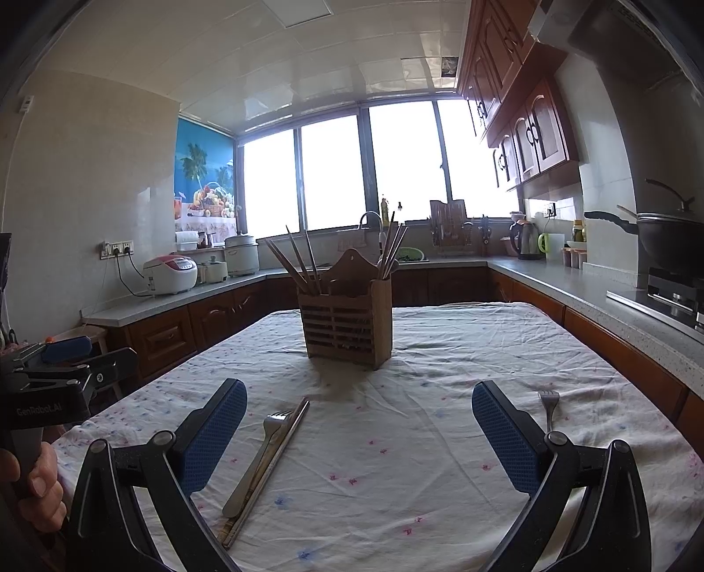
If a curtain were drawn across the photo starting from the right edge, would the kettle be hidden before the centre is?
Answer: Yes.
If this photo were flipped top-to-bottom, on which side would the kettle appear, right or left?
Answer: Right.
